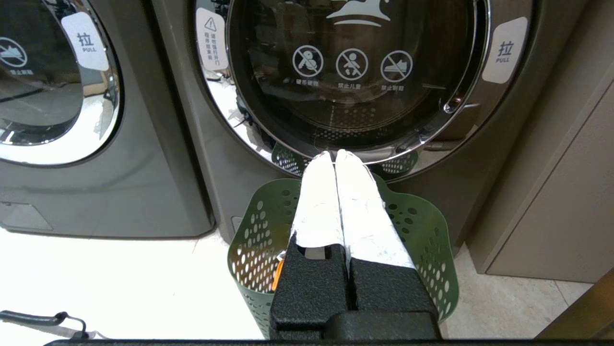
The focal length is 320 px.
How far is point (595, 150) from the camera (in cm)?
56.5
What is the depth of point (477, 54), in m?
0.498
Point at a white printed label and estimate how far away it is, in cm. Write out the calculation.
Pixel: (209, 20)
Edges: (197, 40), (225, 37)
Size in the image = √((225 - 197)² + (40 - 37)²) = 28 px
Actual size ≈ 4.8 cm
Distance = focal length × actual size / size in the image = 320 × 4.8 / 28 = 54.9 cm
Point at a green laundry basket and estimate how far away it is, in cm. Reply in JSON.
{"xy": [259, 243], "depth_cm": 68.4}
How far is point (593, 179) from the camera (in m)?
0.601
